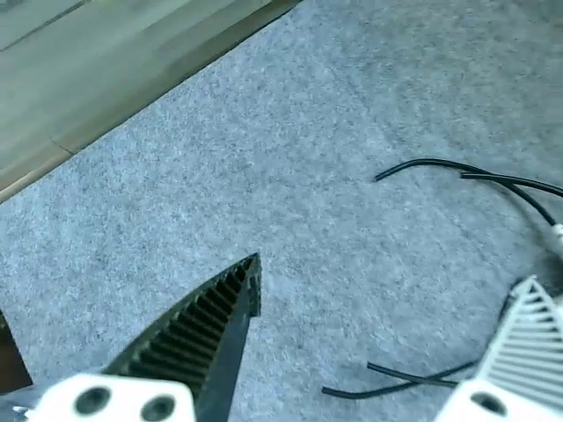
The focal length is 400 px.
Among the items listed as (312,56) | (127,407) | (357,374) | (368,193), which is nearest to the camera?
(127,407)

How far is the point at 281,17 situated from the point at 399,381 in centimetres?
28.8

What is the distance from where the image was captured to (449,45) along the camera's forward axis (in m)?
0.303

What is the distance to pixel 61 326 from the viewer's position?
286mm

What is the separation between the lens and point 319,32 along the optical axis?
1.047 ft

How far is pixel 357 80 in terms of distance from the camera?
0.999 ft

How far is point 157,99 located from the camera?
0.322 meters

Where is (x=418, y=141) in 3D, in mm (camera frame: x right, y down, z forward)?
(100, -51, 287)

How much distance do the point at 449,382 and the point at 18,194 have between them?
0.340m

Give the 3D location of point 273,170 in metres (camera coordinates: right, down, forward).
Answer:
(-0.005, -0.030, 0.295)

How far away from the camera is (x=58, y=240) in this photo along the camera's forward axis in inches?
11.88

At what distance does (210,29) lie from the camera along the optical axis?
32.4cm

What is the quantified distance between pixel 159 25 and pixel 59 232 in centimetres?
17.7

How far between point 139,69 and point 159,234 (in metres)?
0.137

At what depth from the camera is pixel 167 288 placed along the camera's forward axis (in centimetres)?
28.4

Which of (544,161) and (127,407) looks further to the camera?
(544,161)

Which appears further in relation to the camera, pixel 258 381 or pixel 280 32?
pixel 280 32

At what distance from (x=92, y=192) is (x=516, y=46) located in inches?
13.35

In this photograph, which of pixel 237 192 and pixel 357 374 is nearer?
pixel 357 374

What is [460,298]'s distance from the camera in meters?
0.258

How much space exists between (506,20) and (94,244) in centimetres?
35.4

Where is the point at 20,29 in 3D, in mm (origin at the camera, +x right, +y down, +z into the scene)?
(-206, -145, 313)

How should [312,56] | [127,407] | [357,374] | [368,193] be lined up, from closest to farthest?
1. [127,407]
2. [357,374]
3. [368,193]
4. [312,56]
